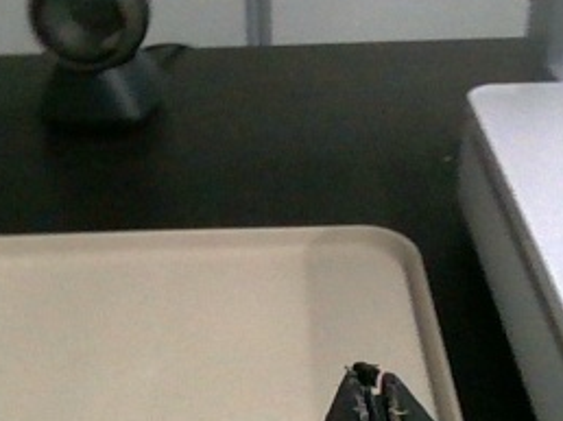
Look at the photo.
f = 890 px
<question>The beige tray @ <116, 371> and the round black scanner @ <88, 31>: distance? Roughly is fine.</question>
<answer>0.31 meters</answer>
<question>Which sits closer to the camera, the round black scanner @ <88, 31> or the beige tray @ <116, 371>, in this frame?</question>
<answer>the beige tray</answer>
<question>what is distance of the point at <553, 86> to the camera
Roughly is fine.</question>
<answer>0.53 meters</answer>
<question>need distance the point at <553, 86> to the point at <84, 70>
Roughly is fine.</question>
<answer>0.35 meters</answer>
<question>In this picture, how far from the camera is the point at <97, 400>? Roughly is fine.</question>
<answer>0.45 meters</answer>
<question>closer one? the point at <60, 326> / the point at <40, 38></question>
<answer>the point at <60, 326></answer>
